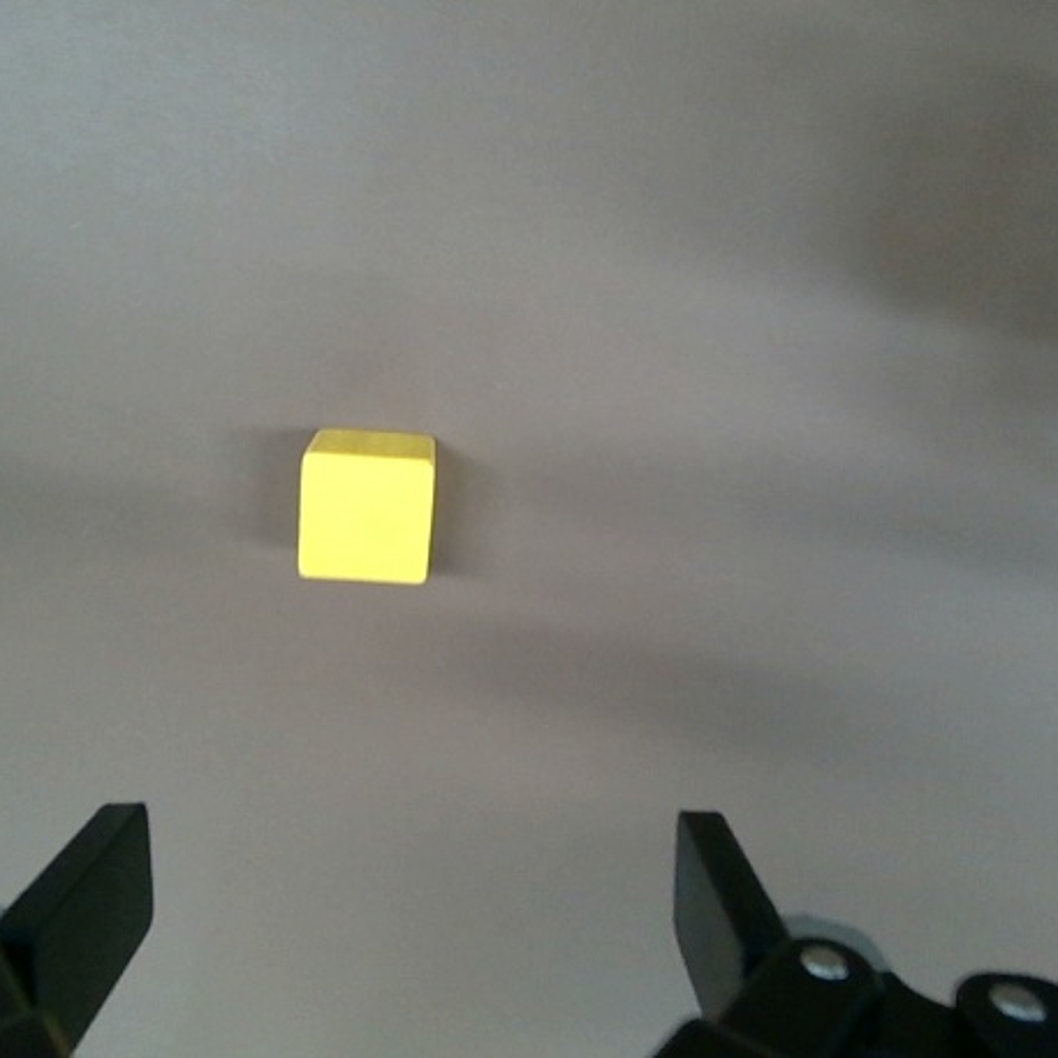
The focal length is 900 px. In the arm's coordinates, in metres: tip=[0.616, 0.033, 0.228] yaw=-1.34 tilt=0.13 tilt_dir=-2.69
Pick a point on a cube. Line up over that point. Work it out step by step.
Cube: at (369, 508)
Going straight down, the gripper lands at: (433, 543)
Offset right in the picture ≈ -0.024 m
Offset up in the picture ≈ 0.016 m
Picture right, in the arm's axes = (cos(yaw), sin(yaw)) = (cos(-1.34), sin(-1.34)) = (0.229, -0.973)
Picture up, in the arm's axes = (-sin(yaw), cos(yaw)) = (0.973, 0.229)
Move = offset right × picture right + offset up × picture up = -0.024 × (0.229, -0.973) + 0.016 × (0.973, 0.229) = (0.010, 0.027) m
Target = tip + move = (0.616, 0.033) + (0.010, 0.027) = (0.626, 0.060) m
Distance to move = √(0.010² + 0.027²) = 0.029 m
Lined up to begin with (within 0.02 m)? 0.029 ≥ 0.02, so no
